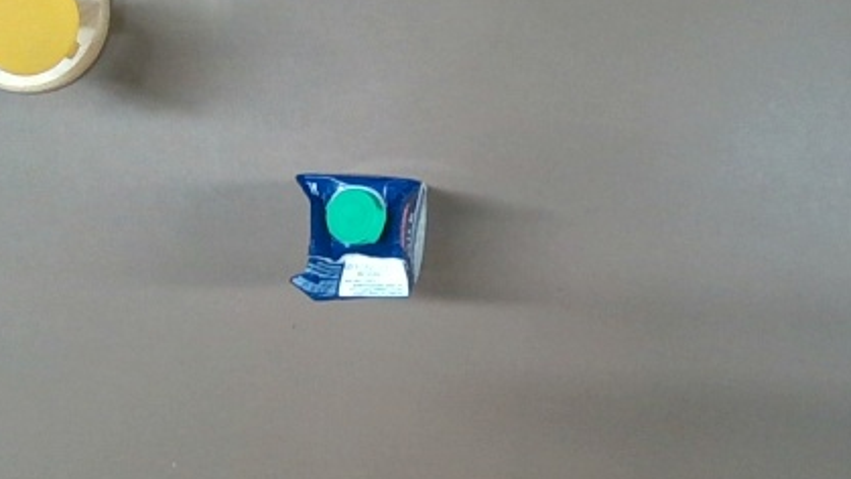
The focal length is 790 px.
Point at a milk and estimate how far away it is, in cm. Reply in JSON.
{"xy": [360, 240], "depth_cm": 43.2}
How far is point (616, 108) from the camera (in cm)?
62.1
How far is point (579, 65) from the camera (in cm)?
61.8
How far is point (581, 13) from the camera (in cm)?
61.4
